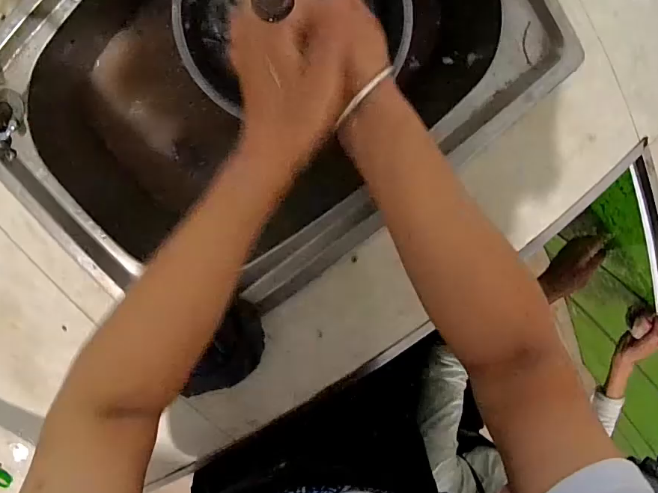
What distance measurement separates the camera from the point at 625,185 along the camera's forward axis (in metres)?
0.556

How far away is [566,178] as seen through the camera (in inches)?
17.19

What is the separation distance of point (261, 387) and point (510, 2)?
1.545 ft

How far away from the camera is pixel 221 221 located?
0.275 meters

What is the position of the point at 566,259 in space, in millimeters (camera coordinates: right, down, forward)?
(439, 26, 767)

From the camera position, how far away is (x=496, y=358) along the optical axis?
0.941ft

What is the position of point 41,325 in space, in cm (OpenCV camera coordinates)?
(-30.4, 8.9, 42.1)

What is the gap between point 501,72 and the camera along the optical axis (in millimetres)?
399

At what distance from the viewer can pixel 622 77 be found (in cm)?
40.3

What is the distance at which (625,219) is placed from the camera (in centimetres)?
61.9

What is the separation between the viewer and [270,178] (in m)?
0.285

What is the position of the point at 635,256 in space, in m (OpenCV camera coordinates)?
(0.509, 0.020, 0.637)

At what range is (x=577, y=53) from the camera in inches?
14.96

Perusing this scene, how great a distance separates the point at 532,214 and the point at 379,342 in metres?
0.210
